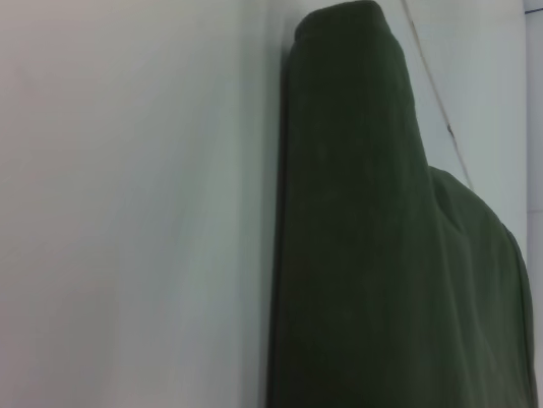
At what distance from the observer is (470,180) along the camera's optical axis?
502mm

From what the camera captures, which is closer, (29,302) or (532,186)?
(29,302)

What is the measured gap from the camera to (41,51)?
0.375 feet

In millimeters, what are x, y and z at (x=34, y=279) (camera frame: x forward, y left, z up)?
(108, 41, -13)

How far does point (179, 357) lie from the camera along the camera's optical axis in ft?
0.466

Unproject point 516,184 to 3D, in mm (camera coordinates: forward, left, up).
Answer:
(760, -300, 24)

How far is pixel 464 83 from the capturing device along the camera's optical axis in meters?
0.507

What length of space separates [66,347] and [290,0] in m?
0.145

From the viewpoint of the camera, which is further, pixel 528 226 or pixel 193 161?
pixel 528 226

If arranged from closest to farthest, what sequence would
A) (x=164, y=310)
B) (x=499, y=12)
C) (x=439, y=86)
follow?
(x=164, y=310) < (x=439, y=86) < (x=499, y=12)

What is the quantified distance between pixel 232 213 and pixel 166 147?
31 millimetres

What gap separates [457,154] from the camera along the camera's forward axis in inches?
18.45

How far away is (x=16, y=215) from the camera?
0.349 feet

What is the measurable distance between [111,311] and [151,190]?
0.094 ft

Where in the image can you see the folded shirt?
(402, 311)

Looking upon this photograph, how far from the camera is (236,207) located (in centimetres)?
17.0

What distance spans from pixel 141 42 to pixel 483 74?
0.516m

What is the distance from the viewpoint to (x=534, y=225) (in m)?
0.838
